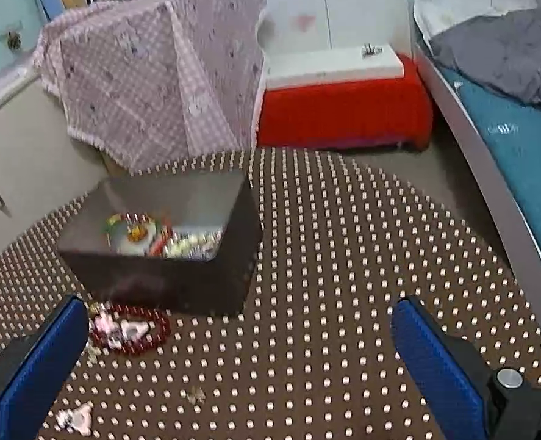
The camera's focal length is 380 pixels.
The camera is separated from the point at (382, 82) by 1.30 m.
The depth of the point at (475, 365) is 0.08 m.
The image puts the point at (44, 14) at a depth of 0.97 m.
Comparing the point at (470, 320) and the point at (449, 389), the smaller distance from the camera belongs to the point at (449, 389).
Of the point at (130, 397) and the point at (40, 346), the one farther from the camera is the point at (130, 397).
Straight-line distance, the point at (130, 397) to the point at (44, 14): 1.29 m.
The straight-line distance between the point at (449, 389) and the point at (470, 320) is 0.18 m.
Between the point at (475, 365) and the point at (382, 82), the distance is 1.39 m.
